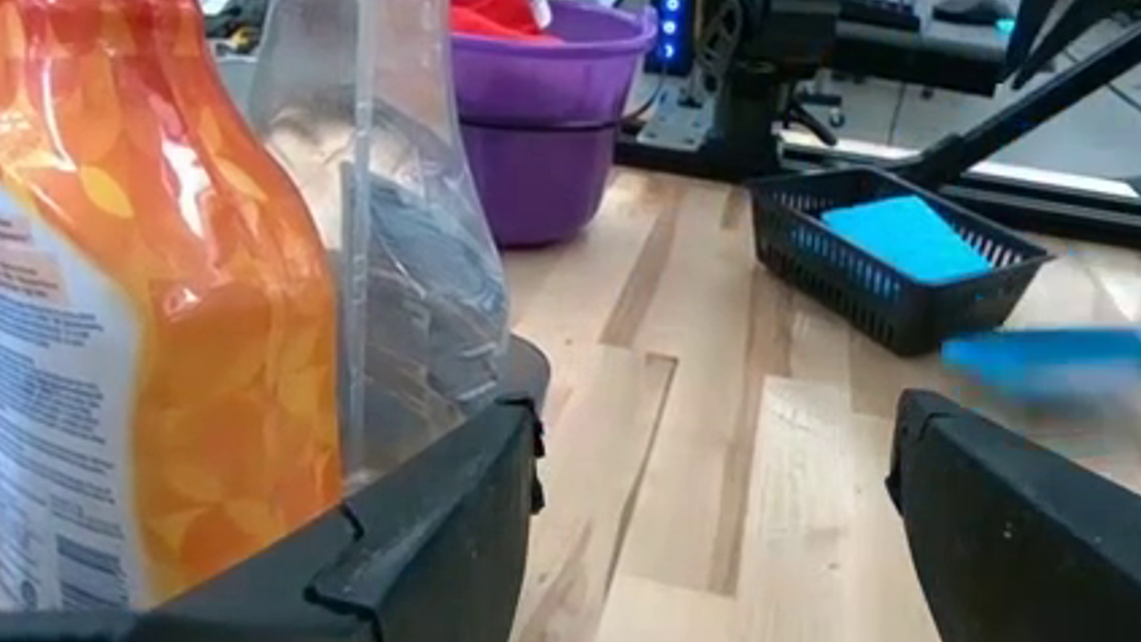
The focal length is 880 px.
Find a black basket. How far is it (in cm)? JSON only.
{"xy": [910, 311], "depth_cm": 46.3}
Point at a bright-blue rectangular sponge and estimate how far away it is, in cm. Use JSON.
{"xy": [891, 227], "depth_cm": 53.2}
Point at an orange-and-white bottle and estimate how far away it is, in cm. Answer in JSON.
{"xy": [147, 298], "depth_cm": 18.7}
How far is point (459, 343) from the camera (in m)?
0.249
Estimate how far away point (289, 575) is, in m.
0.062
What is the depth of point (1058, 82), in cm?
64.1
